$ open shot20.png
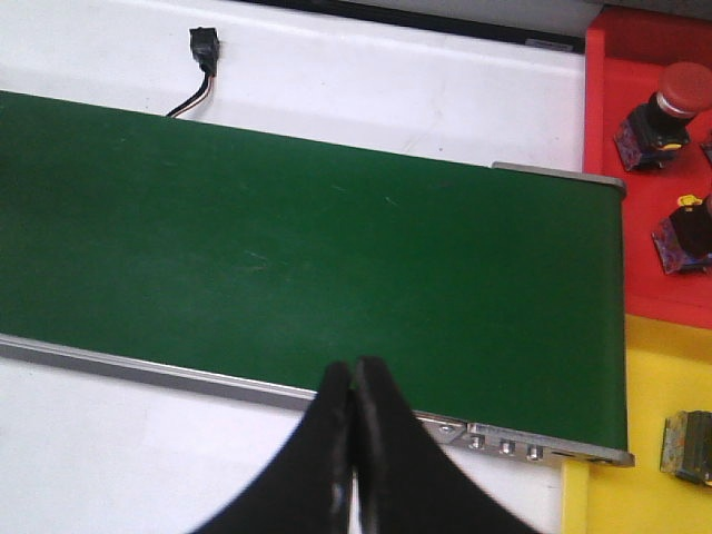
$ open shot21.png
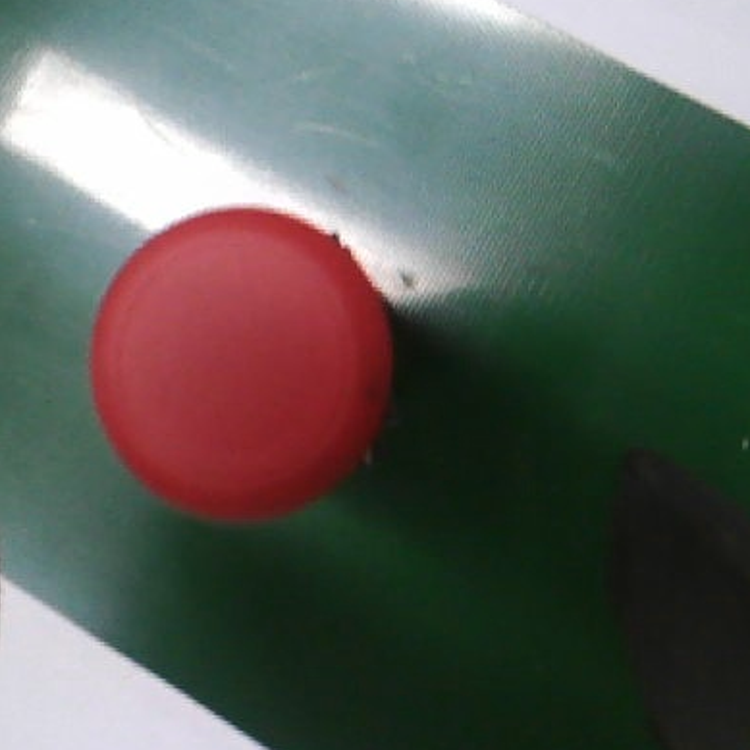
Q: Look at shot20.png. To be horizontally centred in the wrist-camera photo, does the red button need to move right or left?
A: left
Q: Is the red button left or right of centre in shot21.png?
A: left
